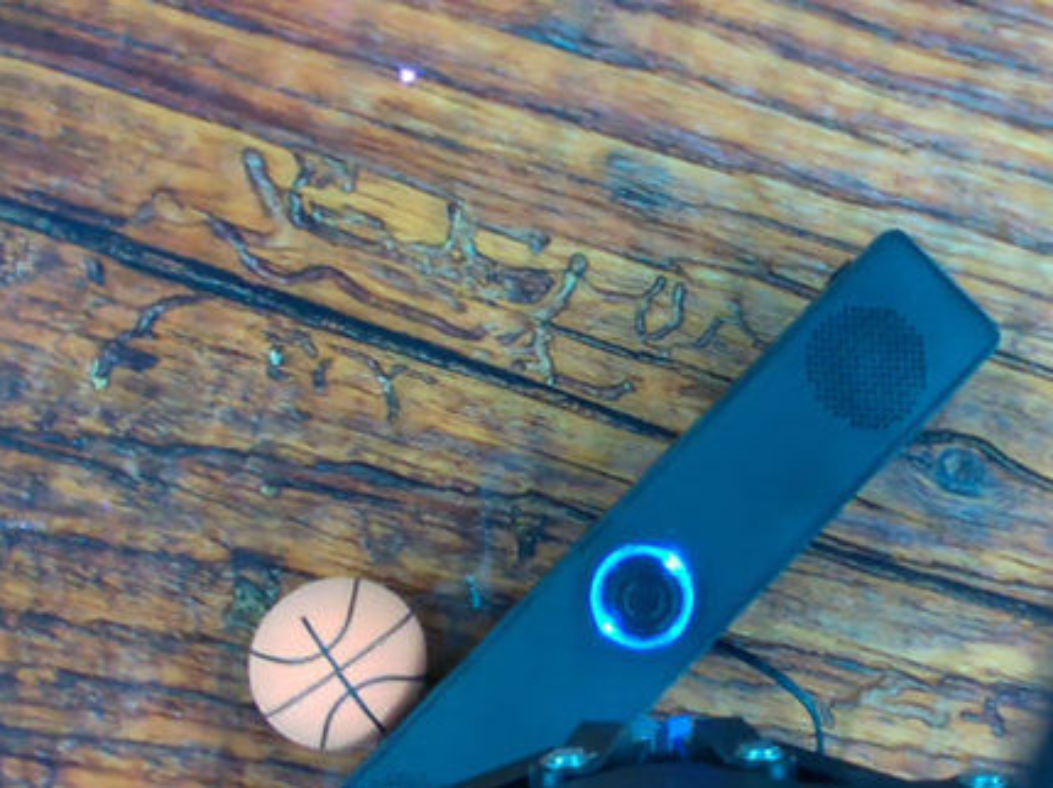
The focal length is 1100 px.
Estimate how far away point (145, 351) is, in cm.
42.1
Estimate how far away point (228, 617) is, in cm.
42.9
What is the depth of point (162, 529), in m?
0.425
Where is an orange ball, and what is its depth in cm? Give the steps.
Location: (339, 661)
Opposite edges: (248, 664), (424, 664)
Size in pixels = 424 − 248 = 176 px
Real size ≈ 5.9 cm
Depth = focal length × real size ÷ size in pixels = 1100 × 5.9 ÷ 176 = 36.9 cm
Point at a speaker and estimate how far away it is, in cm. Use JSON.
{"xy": [831, 419], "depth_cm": 39.3}
